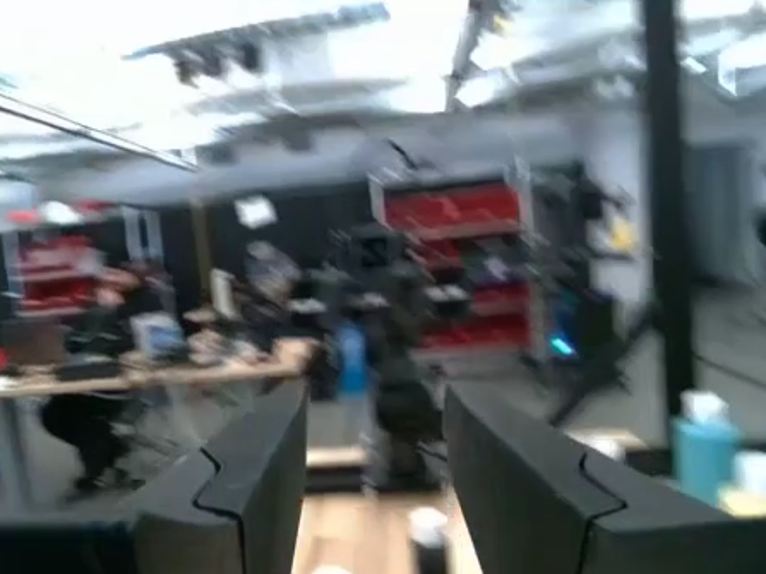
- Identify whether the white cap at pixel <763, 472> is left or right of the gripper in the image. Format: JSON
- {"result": "right"}
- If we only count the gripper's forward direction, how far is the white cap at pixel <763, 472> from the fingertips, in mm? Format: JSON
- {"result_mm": 223}
